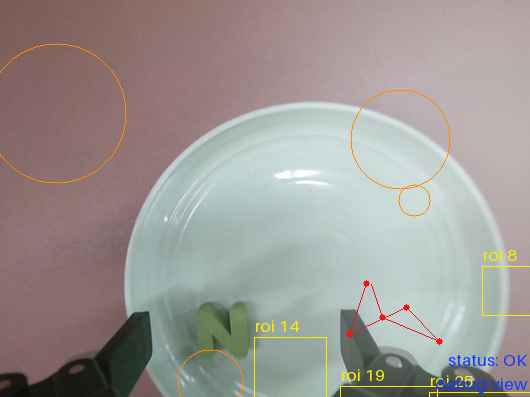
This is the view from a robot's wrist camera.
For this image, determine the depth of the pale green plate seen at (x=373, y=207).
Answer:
0.182 metres, roughly.
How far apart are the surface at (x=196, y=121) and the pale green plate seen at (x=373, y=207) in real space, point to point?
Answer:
About 0.115 metres, straight-line.
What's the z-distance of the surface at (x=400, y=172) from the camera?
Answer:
It's 0.175 metres away.
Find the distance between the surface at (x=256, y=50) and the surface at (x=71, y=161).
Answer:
About 0.131 metres apart.
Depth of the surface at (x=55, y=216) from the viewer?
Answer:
Its depth is about 0.201 metres.
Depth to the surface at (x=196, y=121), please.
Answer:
I'd say 0.190 metres.
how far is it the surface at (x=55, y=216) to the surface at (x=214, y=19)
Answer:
Best guess: 0.156 metres.
